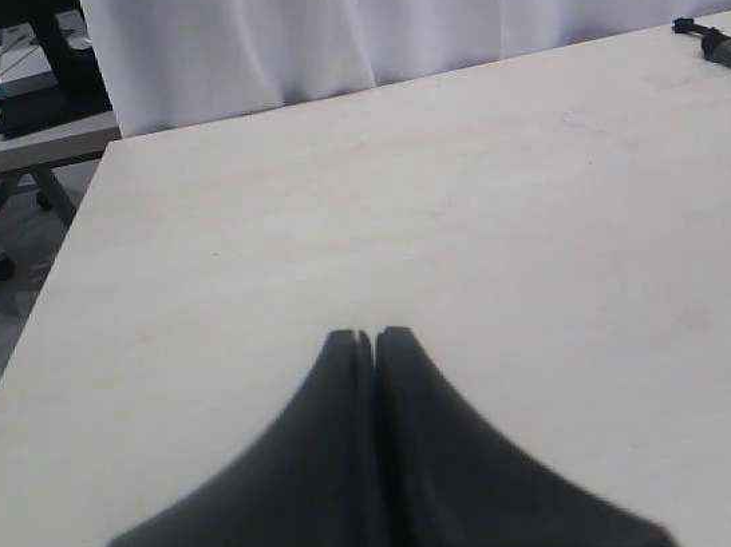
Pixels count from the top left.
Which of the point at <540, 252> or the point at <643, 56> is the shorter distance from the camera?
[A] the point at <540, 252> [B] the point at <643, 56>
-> [A] the point at <540, 252>
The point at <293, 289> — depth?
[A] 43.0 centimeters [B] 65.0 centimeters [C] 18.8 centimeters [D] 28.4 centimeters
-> [A] 43.0 centimeters
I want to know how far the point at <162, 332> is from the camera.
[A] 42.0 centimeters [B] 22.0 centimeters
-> [A] 42.0 centimeters
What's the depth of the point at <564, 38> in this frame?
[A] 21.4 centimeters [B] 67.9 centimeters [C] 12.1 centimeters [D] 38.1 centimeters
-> [B] 67.9 centimeters
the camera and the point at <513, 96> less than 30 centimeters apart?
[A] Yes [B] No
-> [B] No
